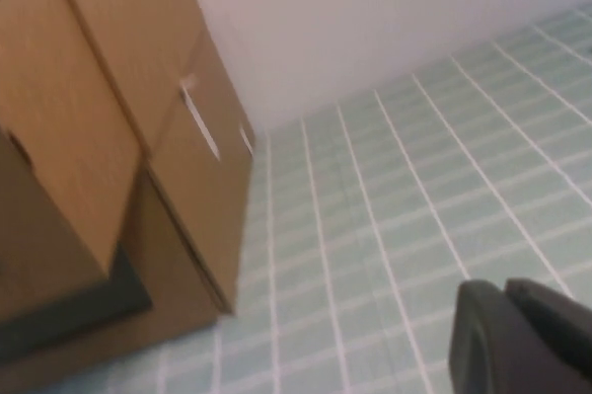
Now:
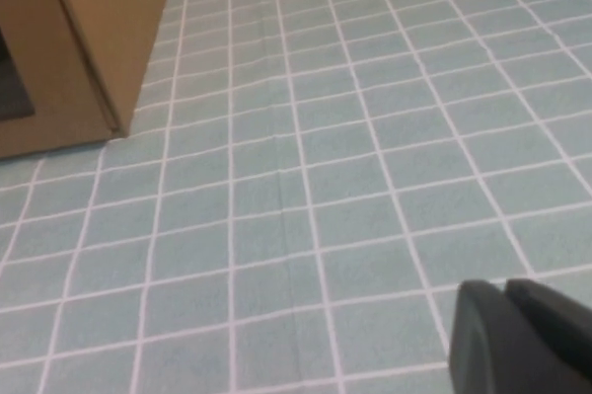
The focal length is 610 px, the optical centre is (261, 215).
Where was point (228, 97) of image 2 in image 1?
[322, 256]
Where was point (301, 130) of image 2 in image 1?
[398, 285]
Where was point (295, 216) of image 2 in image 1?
[409, 381]
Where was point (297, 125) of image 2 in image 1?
[393, 280]
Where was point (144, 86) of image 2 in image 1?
[243, 256]
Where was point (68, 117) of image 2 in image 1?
[183, 305]
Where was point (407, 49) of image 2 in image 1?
[485, 184]
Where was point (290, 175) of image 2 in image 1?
[396, 336]
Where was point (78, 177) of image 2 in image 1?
[199, 360]
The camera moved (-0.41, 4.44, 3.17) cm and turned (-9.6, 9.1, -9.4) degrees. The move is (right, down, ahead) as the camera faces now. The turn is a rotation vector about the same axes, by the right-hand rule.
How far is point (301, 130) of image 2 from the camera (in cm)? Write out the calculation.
Match in image 1: (398, 285)
Lens distortion: small
Corrected for the turn = (398, 285) rotated by (9.6, -9.1, 9.4) degrees = (294, 195)
Disparity in y = 195 - 130 = 65 px
Pixels from centre = 195 - 215 = -20 px
Depth = (focal length × move down - pixels from centre × move ahead) / disparity = (610 × 4.44 - (-20) × 3.17) / 65 = (2708.4 - (-63.4)) / 65 = 2771.8 / 65 = 42.6 cm
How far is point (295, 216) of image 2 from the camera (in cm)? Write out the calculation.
Match in image 1: (409, 381)
Lens distortion: small
Corrected for the turn = (409, 381) rotated by (9.6, -9.1, 9.4) degrees = (287, 286)
Disparity in y = 286 - 216 = 70 px
Pixels from centre = 286 - 215 = 71 px
Depth = (focal length × move down - pixels from centre × move ahead) / disparity = (610 × 4.44 - 71 × 3.17) / 70 = (2708.4 - 225.07) / 70 = 2483.33 / 70 = 35.5 cm
